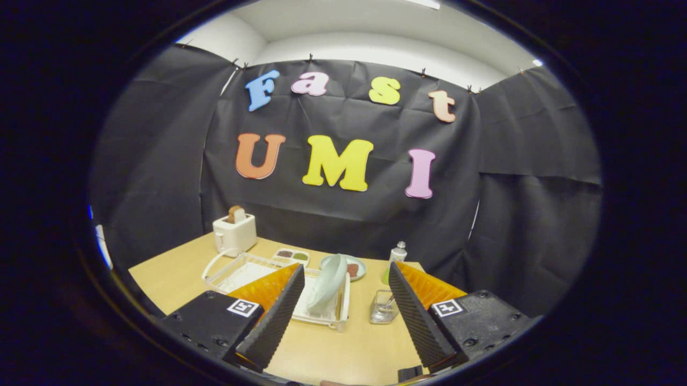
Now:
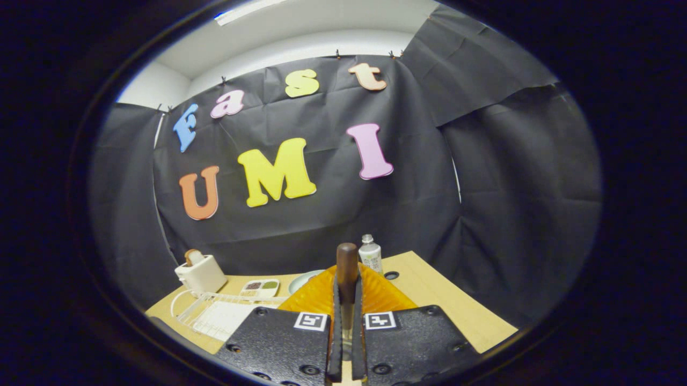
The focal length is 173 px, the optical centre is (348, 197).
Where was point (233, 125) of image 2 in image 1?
[312, 106]
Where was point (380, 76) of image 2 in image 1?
[453, 109]
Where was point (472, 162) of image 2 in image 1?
[492, 210]
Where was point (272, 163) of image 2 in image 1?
[339, 154]
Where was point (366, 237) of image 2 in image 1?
[401, 243]
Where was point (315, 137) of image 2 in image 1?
[382, 146]
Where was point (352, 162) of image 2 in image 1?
[403, 178]
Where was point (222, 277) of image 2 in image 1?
[254, 239]
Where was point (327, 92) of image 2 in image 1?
[404, 108]
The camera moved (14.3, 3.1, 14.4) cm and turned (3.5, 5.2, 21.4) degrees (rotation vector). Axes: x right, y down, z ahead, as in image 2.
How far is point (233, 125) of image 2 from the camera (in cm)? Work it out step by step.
In image 1: (312, 106)
Lens distortion: too large to triangulate
Depth ≈ 67.8 cm
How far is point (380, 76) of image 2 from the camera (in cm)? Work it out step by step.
In image 1: (453, 109)
Lens distortion: too large to triangulate
Depth ≈ 77.4 cm
